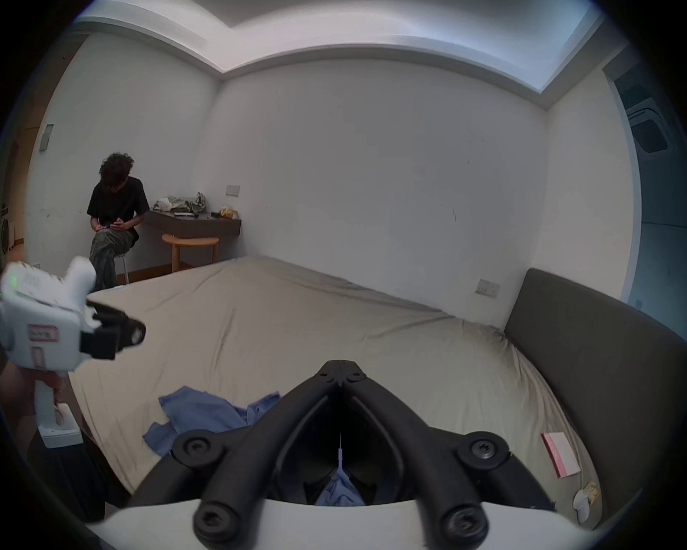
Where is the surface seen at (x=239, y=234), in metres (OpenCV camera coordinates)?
(-0.922, -0.363, 1.679)

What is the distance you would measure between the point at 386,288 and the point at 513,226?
3.326 ft

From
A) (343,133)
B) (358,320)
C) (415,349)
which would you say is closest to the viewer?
(415,349)

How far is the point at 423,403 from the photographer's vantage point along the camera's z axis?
502 mm

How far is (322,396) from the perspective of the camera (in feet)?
0.257

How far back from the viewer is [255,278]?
1.128 m

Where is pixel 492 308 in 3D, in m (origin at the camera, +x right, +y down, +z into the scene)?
(1.056, 0.234, 1.214)

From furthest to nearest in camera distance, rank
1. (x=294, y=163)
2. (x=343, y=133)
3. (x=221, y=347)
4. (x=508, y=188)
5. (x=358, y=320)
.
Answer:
(x=294, y=163) > (x=343, y=133) > (x=508, y=188) > (x=358, y=320) > (x=221, y=347)

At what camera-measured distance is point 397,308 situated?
47.32 inches

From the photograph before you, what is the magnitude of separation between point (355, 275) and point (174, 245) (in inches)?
49.22

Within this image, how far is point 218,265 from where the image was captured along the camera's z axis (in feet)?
3.815

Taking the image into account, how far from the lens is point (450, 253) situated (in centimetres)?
124.4

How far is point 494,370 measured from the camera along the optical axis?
71.0 centimetres

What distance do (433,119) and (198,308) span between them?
5.709 ft

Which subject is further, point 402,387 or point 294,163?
point 294,163

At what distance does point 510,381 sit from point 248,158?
2.332 m

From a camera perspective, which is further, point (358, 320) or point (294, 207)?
point (294, 207)

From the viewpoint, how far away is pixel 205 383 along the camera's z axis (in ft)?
1.296

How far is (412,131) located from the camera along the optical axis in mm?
1147

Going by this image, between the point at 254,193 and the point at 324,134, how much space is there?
2.451ft

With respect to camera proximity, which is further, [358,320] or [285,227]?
[285,227]

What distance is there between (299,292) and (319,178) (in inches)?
33.03

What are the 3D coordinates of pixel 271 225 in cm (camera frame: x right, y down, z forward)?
(-57.1, -39.3, 156.8)
